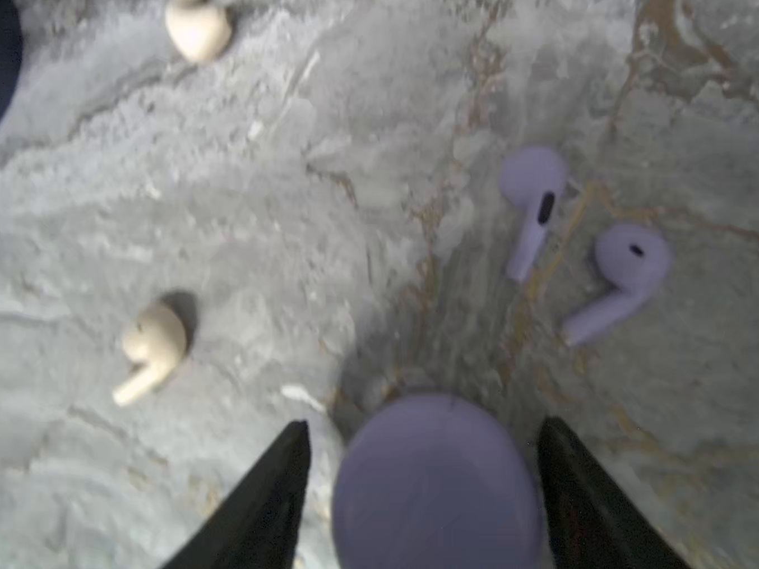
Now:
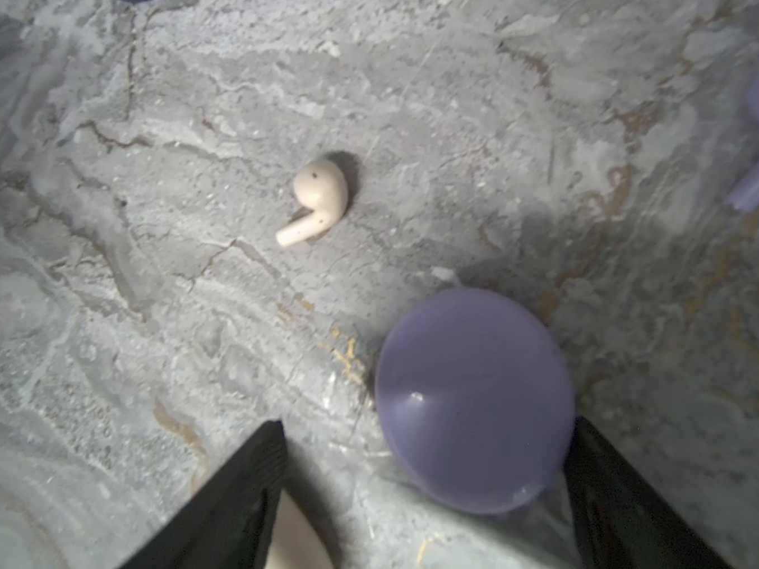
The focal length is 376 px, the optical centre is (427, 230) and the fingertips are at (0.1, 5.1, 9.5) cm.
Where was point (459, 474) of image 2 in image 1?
out of view
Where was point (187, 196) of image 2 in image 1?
[11, 370]
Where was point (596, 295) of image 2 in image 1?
[428, 378]
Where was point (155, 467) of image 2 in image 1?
out of view
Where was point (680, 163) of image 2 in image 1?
[470, 246]
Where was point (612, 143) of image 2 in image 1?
[415, 238]
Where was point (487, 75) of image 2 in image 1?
[301, 196]
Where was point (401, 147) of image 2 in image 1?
[234, 275]
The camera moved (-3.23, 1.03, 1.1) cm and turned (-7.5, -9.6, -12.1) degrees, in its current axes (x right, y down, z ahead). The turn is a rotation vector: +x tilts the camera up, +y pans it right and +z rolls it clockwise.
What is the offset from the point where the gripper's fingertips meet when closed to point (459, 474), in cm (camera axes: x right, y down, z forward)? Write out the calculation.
Same point in image 1: out of view, so can't triangulate
Estimated depth ≈ 8.9 cm
Right of the camera ≈ 0.8 cm
Down from the camera ≈ 5.4 cm
Offset = (right, down, depth) - fingertips = (0.8, 5.4, 8.9) - (0.1, 5.1, 9.5) = (0.7, 0.3, -0.6) cm
Would closing now pinch that exact spot? yes
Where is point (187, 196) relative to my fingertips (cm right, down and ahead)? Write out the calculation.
Same point in image 1: (11, 370)
Lens distortion: small
With the camera's turn undone = (11, 370) rotated by (7.5, 9.6, 12.1) degrees = (126, 232)
Shift in x = 126 - 187 = -61 px
Pixels from centre = 126 - 427 = -301 px
Depth = (focal length * move right - pixels from centre * move ahead) / shift = (376 * (-3.23) - (-301) * 1.1) / (-61) = (-1214.48 - (-331.1)) / (-61) = -883.38 / (-61) = 14.5 cm
Right of the camera = (x - centre x) * depth / focal length = (187 - 427) * 14.5 / 376 = -9.3 cm
Down from the camera = (y - centre y) * depth / focal length = (196 - 230) * 14.5 / 376 = -1.3 cm
Offset = (right, down, depth) - fingertips = (-9.3, -1.3, 14.5) - (0.1, 5.1, 9.5) = (-9.4, -6.4, 5.0) cm
Would closing now pinch that exact spot? no
